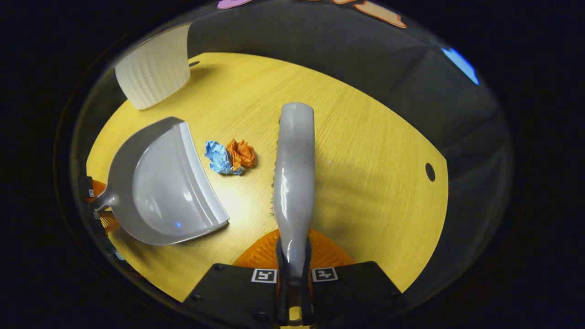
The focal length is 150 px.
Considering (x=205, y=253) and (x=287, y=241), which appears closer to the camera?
(x=287, y=241)

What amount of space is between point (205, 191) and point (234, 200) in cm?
4.2

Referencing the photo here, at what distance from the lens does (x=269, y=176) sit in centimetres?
18.5

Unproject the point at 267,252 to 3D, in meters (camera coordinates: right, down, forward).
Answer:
(-0.015, 0.058, 0.093)

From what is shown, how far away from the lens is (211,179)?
0.174 metres

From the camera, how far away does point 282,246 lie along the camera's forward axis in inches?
3.74

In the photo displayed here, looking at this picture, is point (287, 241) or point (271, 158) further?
point (271, 158)

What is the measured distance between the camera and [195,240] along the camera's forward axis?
0.506ft

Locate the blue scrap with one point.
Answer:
(219,157)

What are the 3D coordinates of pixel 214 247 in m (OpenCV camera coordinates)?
(-0.095, 0.099, 0.155)

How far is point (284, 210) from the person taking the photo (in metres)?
0.094

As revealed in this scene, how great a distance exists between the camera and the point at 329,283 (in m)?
0.055

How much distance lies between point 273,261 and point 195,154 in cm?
18.3

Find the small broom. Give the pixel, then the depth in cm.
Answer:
(295, 173), 9.8 cm

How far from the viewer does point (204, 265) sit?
146mm

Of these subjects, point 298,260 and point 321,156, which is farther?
point 321,156

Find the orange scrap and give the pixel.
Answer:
(241, 153)

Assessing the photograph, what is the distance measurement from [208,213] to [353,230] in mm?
189

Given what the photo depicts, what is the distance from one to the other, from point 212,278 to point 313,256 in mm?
66

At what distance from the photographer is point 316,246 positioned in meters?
0.099
